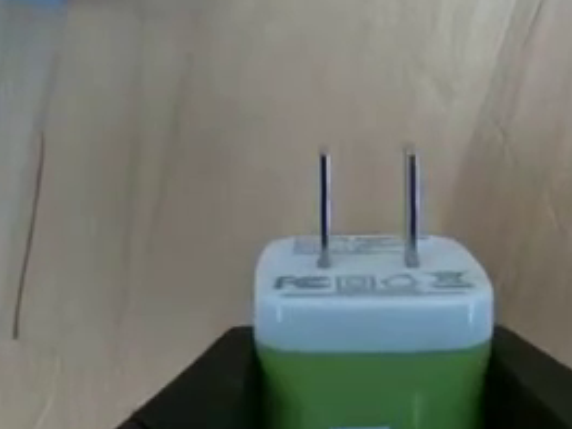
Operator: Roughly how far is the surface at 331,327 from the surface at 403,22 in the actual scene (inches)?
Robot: 2.0 inches
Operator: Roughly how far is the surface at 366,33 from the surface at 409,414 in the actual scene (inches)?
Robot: 2.3 inches
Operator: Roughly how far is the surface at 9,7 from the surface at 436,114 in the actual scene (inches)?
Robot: 2.7 inches
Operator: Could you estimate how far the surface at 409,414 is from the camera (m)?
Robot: 0.088 metres
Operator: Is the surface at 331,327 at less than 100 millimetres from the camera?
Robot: Yes
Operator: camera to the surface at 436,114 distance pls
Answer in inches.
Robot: 4.4 inches
